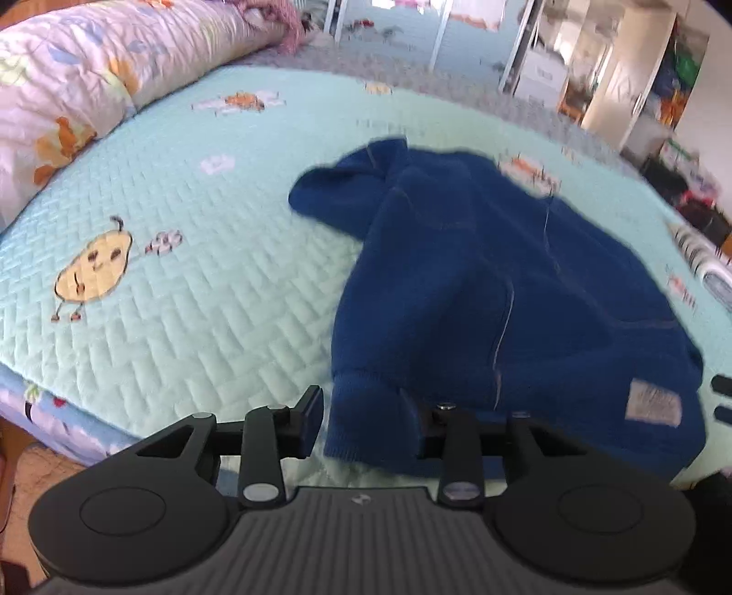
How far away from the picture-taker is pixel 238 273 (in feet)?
0.848

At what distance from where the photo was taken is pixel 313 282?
26.8 cm

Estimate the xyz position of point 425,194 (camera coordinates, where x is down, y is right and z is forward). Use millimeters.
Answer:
(-119, 66, 331)

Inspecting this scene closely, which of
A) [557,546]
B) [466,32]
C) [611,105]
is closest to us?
[557,546]

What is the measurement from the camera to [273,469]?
6.8 cm

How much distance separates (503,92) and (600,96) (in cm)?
218.5

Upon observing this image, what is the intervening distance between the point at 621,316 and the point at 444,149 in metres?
0.391

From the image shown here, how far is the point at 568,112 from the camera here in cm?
336.0

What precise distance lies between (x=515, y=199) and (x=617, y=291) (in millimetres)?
184

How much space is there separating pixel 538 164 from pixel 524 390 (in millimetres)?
614

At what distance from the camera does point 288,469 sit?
17.0cm

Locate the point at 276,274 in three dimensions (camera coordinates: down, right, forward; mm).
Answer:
(-29, -67, 267)

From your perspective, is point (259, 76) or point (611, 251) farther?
point (259, 76)

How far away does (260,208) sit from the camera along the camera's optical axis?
1.059 feet

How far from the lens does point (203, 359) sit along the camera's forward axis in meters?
0.204

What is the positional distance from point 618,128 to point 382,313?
3.134 meters

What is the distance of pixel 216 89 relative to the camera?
0.579 metres

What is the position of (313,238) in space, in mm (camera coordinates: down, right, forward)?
(-66, -43, 306)

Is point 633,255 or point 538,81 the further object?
point 538,81

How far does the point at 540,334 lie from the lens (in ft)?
0.826

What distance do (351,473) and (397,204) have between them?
24.0 cm

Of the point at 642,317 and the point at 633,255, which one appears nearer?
the point at 642,317

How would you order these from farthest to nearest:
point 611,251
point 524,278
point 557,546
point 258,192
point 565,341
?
point 611,251 → point 258,192 → point 524,278 → point 565,341 → point 557,546
